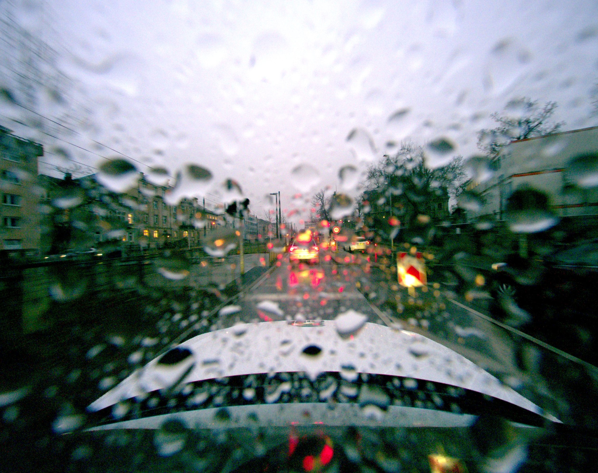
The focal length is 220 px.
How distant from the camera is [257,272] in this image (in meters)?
9.51

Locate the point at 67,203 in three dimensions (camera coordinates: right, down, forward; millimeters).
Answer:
(-35369, -4643, 33618)

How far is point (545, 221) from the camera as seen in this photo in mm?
12510

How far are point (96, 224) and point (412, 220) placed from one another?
182ft

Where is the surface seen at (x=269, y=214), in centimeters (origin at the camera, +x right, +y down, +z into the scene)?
(-368, -219, 2454)

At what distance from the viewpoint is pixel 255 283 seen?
745 centimetres

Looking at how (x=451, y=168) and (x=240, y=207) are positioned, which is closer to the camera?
(x=451, y=168)

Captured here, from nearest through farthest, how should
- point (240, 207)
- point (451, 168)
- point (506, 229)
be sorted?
point (451, 168), point (240, 207), point (506, 229)

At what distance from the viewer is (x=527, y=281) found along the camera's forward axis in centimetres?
391

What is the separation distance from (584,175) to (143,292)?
28.3 m

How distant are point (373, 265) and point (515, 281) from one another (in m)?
2.59

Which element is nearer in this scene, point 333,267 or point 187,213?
point 333,267

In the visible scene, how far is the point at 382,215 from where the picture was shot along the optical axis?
213 inches

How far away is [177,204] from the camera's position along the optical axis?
221ft

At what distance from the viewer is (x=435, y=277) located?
5013 millimetres

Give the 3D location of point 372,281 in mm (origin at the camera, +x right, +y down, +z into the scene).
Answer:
(1676, 1093, 5405)

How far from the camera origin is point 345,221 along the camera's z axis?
1899 cm

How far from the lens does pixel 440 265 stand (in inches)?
197

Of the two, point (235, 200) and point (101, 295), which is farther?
point (235, 200)

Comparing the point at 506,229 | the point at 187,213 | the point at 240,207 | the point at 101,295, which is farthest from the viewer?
the point at 187,213

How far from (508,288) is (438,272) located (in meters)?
1.17

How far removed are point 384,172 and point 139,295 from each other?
24.0ft

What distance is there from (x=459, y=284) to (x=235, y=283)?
5873 mm
